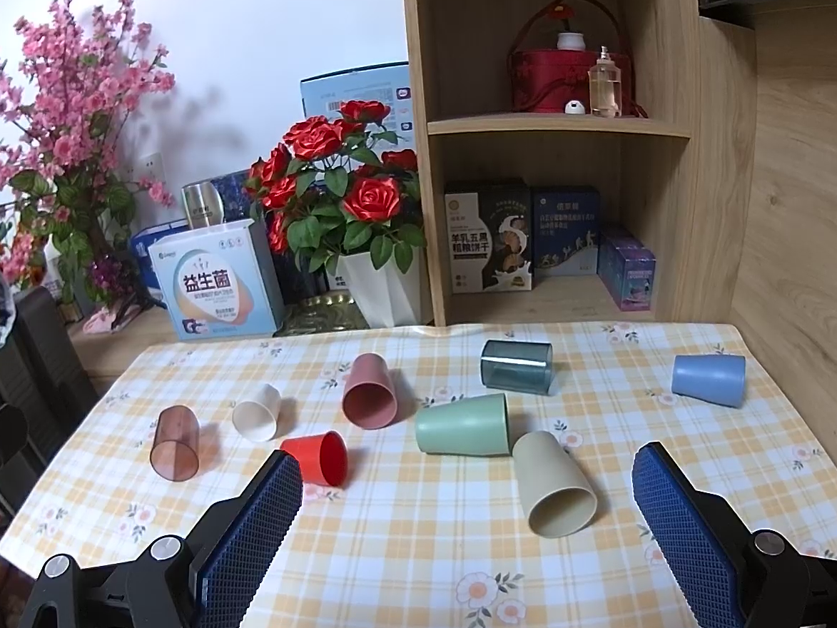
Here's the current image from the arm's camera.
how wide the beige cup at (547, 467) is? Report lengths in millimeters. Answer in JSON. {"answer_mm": 64}
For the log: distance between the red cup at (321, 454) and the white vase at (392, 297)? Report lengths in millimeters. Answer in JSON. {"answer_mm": 348}
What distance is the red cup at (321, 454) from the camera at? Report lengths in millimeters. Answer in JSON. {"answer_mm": 466}
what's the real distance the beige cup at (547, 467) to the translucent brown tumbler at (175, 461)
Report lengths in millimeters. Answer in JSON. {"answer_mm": 462}
